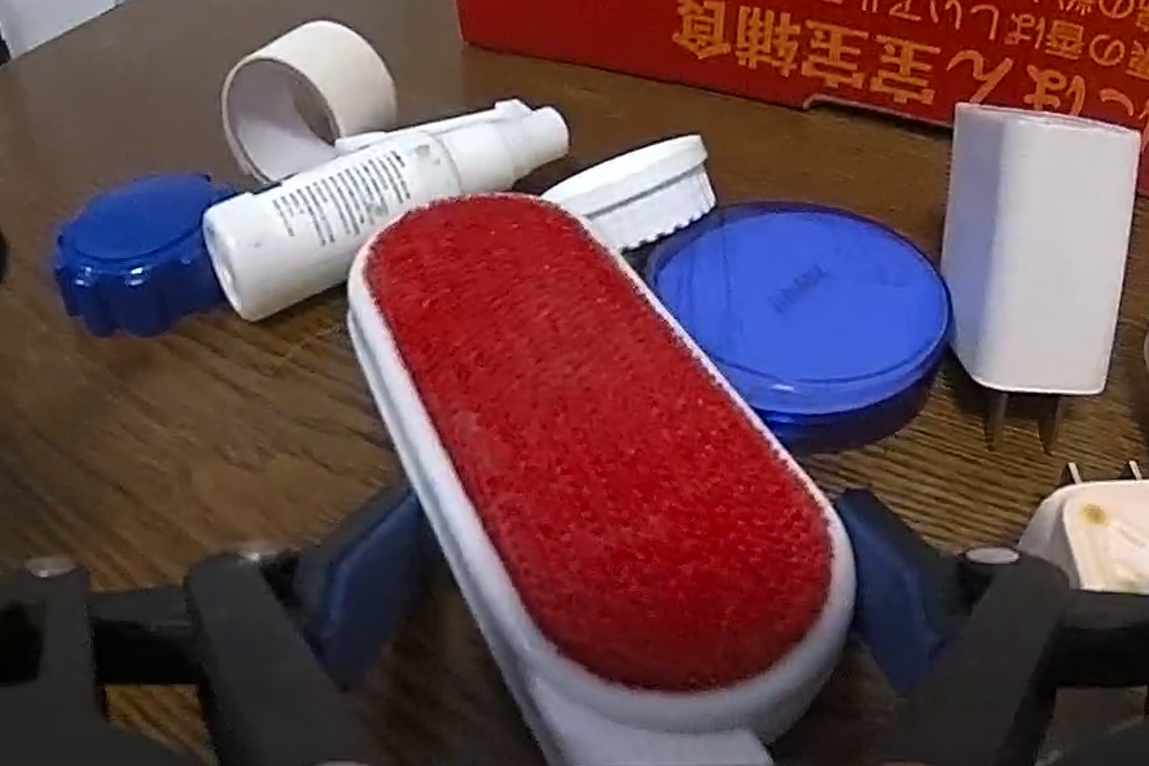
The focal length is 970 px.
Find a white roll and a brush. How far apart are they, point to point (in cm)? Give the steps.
White roll: at (334, 95), depth ≈ 24.0 cm
Brush: at (650, 568), depth ≈ 11.7 cm
Gap across the image ≈ 11.6 cm
Depth gap = 24.0 − 11.7 = 12.3 cm
Total distance = √(gap across the image² + depth gap²) = √(11.6² + 12.3²) = 16.9 cm
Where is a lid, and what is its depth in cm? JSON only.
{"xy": [132, 263], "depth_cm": 20.7}
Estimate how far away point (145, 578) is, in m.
0.158
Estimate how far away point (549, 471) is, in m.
0.130
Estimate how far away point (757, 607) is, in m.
0.114
